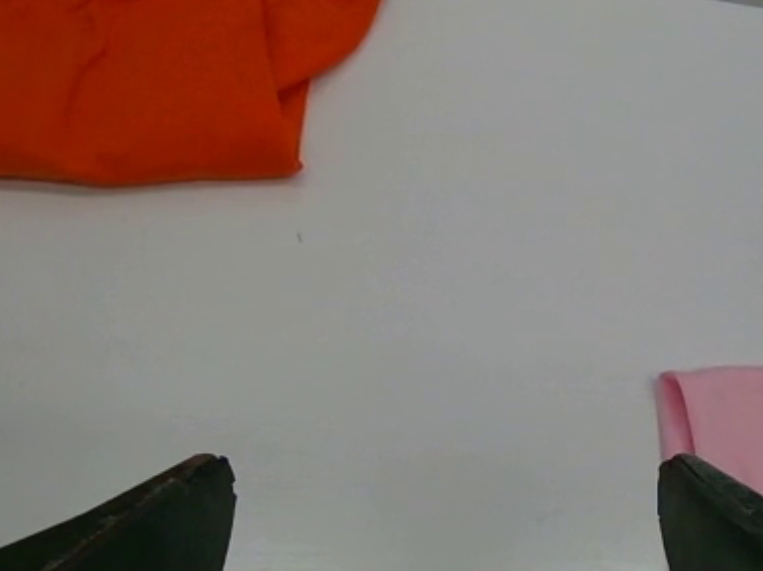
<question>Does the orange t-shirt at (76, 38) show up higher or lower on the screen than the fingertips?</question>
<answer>The orange t-shirt at (76, 38) is higher in the picture.</answer>
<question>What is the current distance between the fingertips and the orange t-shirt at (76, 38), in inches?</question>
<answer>Close to 15.7 inches.</answer>
